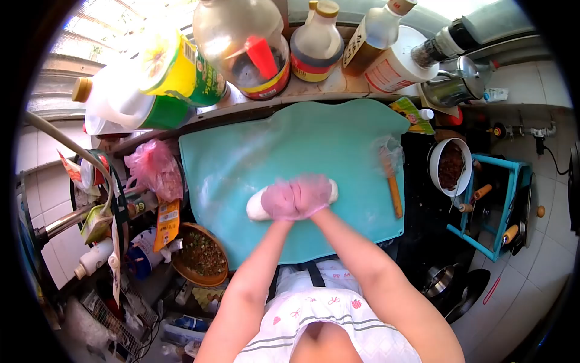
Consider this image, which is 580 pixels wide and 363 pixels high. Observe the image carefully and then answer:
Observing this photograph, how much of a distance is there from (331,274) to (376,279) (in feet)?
0.880

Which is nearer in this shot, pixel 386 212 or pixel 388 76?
pixel 388 76

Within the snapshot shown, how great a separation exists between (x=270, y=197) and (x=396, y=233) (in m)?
0.465

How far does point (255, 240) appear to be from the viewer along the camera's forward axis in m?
0.560

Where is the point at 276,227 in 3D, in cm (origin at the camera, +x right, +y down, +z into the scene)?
(-5.9, 9.6, 44.7)

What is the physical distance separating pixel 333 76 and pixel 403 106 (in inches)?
6.77

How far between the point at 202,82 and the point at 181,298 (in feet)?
3.435

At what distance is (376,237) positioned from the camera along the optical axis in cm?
59.3

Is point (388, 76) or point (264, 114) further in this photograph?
point (264, 114)

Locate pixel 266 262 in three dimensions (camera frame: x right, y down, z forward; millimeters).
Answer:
(-75, 160, 380)

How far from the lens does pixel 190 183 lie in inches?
19.48

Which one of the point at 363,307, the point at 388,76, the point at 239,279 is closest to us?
the point at 363,307

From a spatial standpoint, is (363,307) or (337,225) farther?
(337,225)

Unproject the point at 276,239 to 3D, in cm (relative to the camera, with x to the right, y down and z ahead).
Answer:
(-5.8, 12.0, 42.8)

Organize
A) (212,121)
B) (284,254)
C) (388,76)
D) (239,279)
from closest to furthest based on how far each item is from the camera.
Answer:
(388,76) → (239,279) → (212,121) → (284,254)

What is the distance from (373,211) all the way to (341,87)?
394 millimetres

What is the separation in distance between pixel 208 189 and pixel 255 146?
0.676 feet

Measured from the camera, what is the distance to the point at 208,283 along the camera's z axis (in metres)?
0.549

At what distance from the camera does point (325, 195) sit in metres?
0.485

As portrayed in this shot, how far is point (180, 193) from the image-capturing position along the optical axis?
46.0cm

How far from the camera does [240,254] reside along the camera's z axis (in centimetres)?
56.0

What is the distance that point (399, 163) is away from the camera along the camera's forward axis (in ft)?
1.691

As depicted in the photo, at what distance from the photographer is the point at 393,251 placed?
0.670 metres
